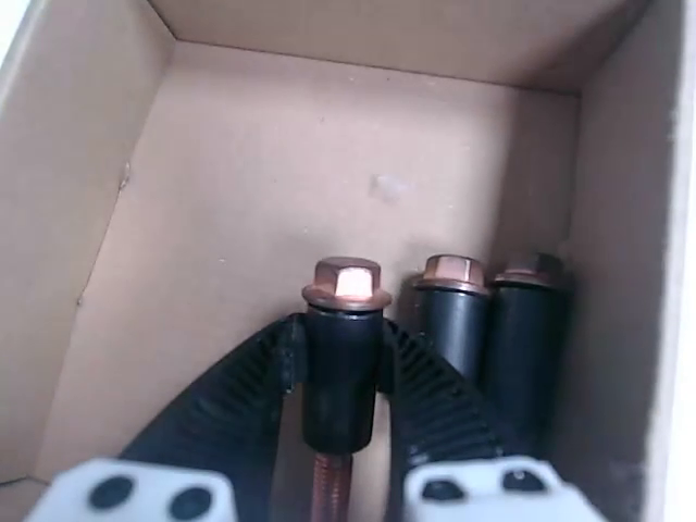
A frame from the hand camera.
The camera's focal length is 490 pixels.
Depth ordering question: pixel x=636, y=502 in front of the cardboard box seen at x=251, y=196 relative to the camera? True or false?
true
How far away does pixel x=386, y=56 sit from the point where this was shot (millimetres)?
Looks like 159 millimetres.
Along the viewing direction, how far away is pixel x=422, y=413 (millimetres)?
That's 93 millimetres.
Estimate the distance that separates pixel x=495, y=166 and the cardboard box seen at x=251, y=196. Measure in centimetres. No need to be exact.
Somewhere around 8 centimetres.
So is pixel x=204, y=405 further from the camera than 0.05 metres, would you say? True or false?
true
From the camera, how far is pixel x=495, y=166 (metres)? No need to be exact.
0.15 metres from the camera.
